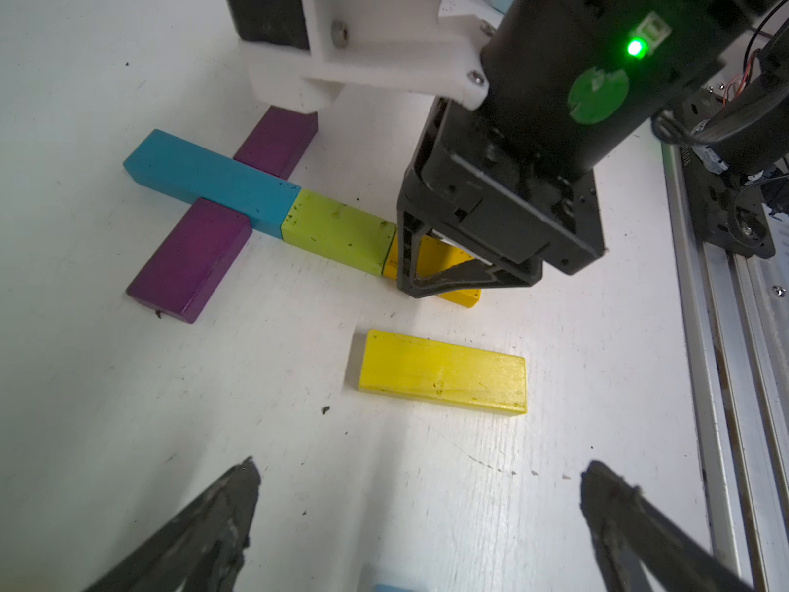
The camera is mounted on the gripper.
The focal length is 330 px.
Is the long block near (x=330, y=229) on the left or right of the gripper as seen in the photo?
A: left
B: right
A
How big is the sideways gap from the hand to the blue block near (x=175, y=167), and which way?
A: left by 13.7cm
B: right by 13.7cm
A
Shift needed to aim at the purple bar near (x=175, y=282), excluding any forward motion?
A: right by 11.9cm and up by 1.8cm
B: left by 11.9cm and up by 1.8cm
B
Q: lateral offset of the yellow block near (x=409, y=366) from the end effector's fingertips.
Left by 0.5cm.
In the wrist cam, what up/down offset separates the end effector's pointing axis from the blue block near (x=175, y=167)?
A: down by 6.2cm
B: up by 6.2cm
B
